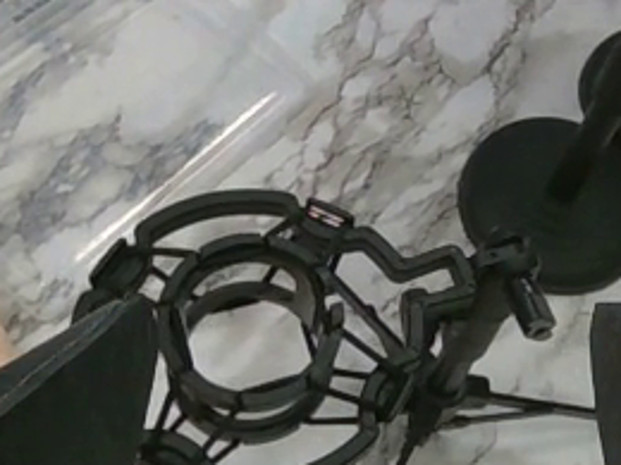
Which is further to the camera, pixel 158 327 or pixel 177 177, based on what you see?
pixel 177 177

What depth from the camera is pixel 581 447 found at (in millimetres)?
458

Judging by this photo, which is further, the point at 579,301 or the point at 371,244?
the point at 579,301

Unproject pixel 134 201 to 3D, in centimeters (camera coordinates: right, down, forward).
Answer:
(-9.1, -1.7, 50.9)

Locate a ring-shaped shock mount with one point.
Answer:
(259,356)

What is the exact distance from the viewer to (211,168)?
1.711 feet

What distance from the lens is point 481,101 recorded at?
55.4cm

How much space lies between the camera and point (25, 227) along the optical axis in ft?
1.636

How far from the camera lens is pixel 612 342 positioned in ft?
0.442

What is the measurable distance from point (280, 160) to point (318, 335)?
0.853ft

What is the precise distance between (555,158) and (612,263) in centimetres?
6.8

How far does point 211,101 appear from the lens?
543 millimetres

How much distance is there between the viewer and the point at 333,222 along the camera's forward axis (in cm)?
29.3

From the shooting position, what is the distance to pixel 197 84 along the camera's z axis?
21.54 inches

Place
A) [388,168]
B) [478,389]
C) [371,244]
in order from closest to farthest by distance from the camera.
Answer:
1. [371,244]
2. [478,389]
3. [388,168]

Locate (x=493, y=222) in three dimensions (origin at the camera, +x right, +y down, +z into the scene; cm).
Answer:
(9.9, -0.5, 49.9)

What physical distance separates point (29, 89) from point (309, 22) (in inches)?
6.55
